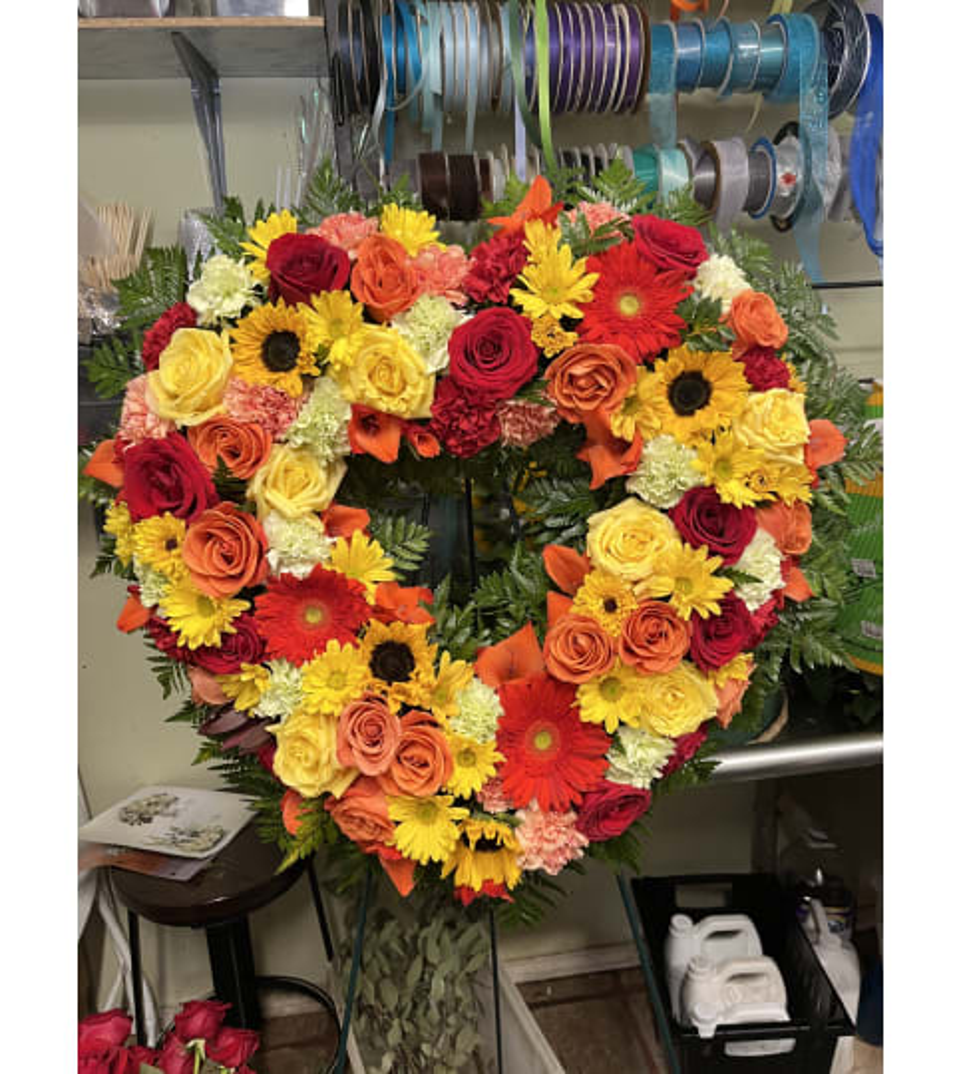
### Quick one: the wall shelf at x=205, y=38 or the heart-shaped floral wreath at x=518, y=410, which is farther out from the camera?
The wall shelf is deeper.

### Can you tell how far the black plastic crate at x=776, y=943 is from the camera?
Its depth is about 174.7 centimetres.

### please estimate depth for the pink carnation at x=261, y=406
It's roughly 120.2 centimetres from the lens.

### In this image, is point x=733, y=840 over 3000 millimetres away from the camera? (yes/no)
no

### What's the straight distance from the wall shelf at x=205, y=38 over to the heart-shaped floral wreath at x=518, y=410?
Straight line: 64.7 centimetres.

